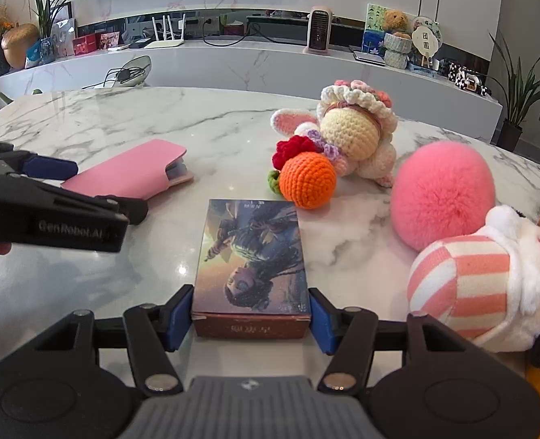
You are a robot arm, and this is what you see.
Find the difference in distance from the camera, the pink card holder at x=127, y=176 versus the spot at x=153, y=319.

0.117 m

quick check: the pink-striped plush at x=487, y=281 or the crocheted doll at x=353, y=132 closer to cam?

the pink-striped plush

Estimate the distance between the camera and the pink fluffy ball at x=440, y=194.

0.162 m

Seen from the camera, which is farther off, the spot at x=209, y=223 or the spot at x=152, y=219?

the spot at x=152, y=219

